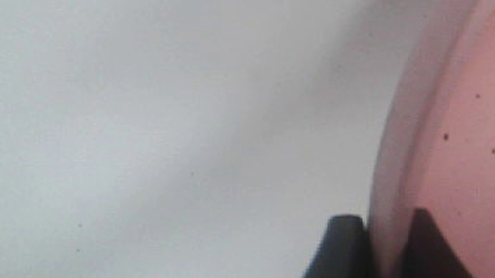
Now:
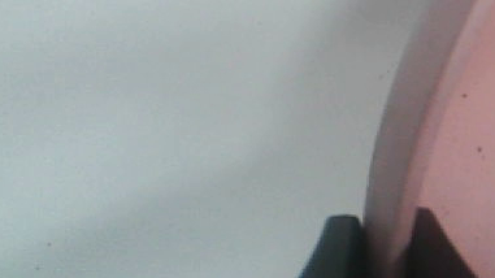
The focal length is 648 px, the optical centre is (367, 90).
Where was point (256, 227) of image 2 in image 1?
[287, 147]
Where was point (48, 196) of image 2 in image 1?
[68, 175]
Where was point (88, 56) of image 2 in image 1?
[48, 28]
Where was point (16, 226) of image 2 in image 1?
[49, 212]
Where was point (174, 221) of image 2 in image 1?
[201, 163]
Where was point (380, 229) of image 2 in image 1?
on the gripper
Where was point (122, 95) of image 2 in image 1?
[98, 57]
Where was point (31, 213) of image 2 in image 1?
[59, 195]
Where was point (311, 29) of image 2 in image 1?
out of view
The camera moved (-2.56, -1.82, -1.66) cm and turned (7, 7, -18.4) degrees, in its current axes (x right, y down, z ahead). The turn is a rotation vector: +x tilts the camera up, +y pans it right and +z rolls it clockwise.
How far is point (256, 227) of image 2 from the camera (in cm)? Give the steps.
Match in image 1: (287, 147)
Lens distortion: small
Corrected for the turn = (287, 147) rotated by (-7, -7, 18.4) degrees = (177, 187)
Parallax in x = 177 - 256 = -79 px
Pixels from centre = 177 - 367 = -190 px
Depth = (focal length · move right - pixels from centre · move ahead) / parallax = (648 · (-2.56) - (-190) · (-1.66)) / (-79) = (-1658.88 - 315.4) / (-79) = -1974.28 / (-79) = 25.0 cm
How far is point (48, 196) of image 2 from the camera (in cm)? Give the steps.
Match in image 1: (68, 175)
Lens distortion: small
Corrected for the turn = (68, 175) rotated by (-7, -7, 18.4) degrees = (-65, 143)
Parallax in x = -65 - 48 = -113 px
Pixels from centre = -65 - 367 = -432 px
Depth = (focal length · move right - pixels from centre · move ahead) / parallax = (648 · (-2.56) - (-432) · (-1.66)) / (-113) = (-1658.88 - 717.12) / (-113) = -2376 / (-113) = 21.0 cm
